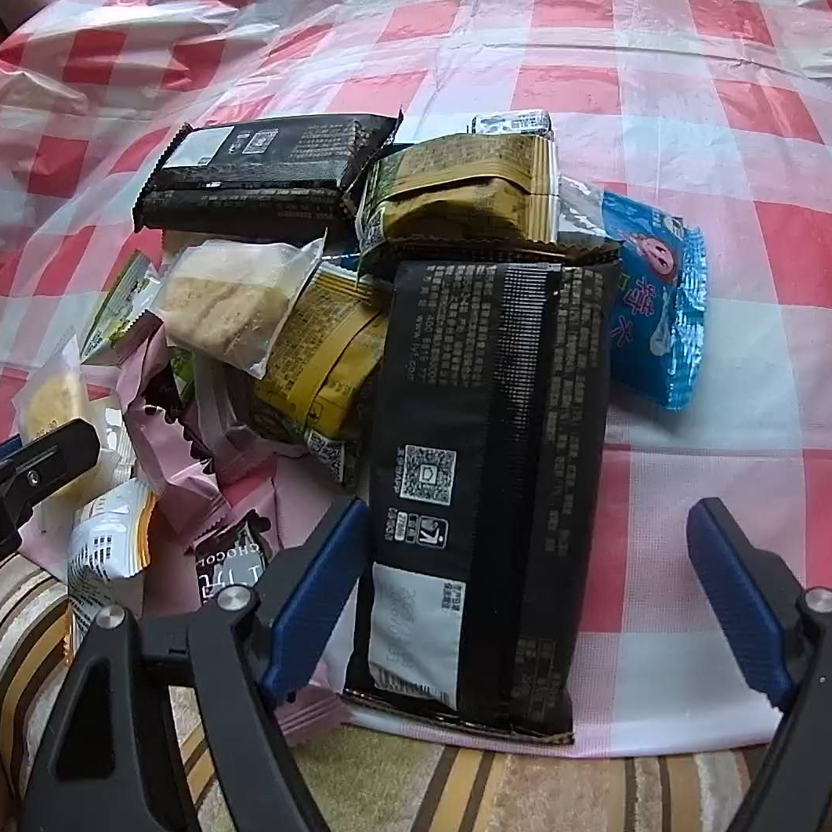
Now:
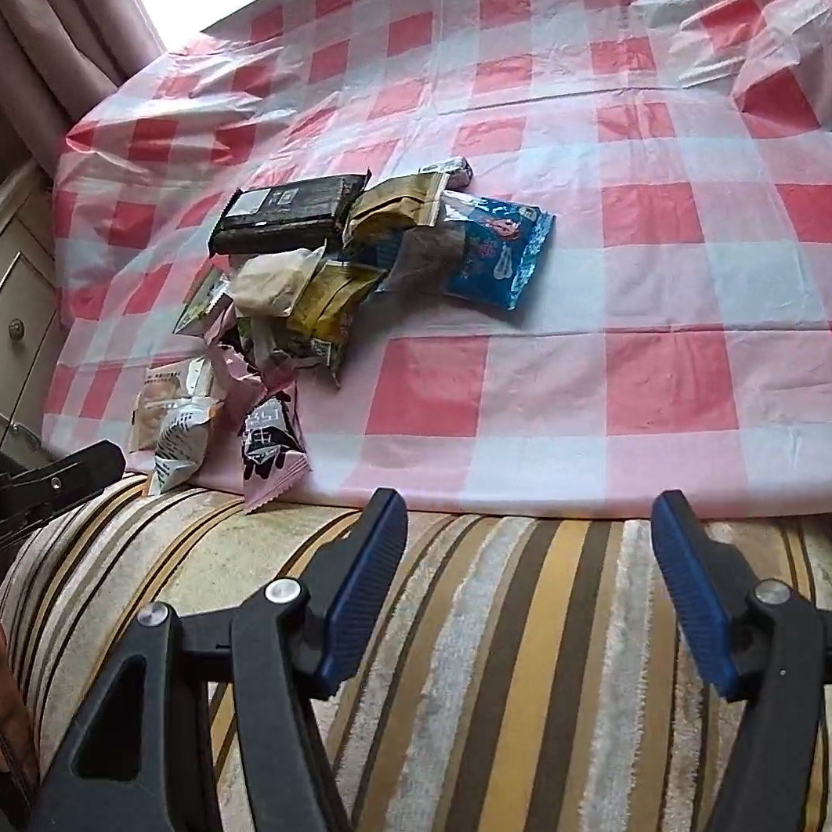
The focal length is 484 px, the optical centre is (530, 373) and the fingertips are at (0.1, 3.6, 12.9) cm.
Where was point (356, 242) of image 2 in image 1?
[392, 246]
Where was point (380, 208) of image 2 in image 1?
[446, 191]
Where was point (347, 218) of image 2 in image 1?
[369, 194]
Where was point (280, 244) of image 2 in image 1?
[244, 226]
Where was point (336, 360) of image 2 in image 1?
[354, 472]
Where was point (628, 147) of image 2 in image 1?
[774, 145]
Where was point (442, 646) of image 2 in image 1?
out of view
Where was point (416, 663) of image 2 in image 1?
out of view
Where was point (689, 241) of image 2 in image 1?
out of view
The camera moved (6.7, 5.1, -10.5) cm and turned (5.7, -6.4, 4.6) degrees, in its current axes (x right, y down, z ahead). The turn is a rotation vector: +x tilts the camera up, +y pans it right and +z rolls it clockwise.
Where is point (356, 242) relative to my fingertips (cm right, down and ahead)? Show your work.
Match in image 1: (392, 246)
Lens distortion: too large to triangulate
Estimated depth: about 24.3 cm
Right of the camera: about -9.4 cm
Down from the camera: about -7.1 cm
From the fingertips = (right, down, depth) - fingertips = (-9.4, -7.1, 24.3) - (0.1, 3.6, 12.9) = (-9.5, -10.7, 11.4) cm
Is that point where the fingertips would close? no
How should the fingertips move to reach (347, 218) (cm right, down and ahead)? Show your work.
Match in image 1: (369, 194)
Lens distortion: too large to triangulate
Estimated depth: about 27.0 cm
Right of the camera: about -11.2 cm
Down from the camera: about -9.4 cm
From the fingertips = (right, down, depth) - fingertips = (-11.2, -9.4, 27.0) - (0.1, 3.6, 12.9) = (-11.3, -13.0, 14.1) cm
Is that point where the fingertips would close? no
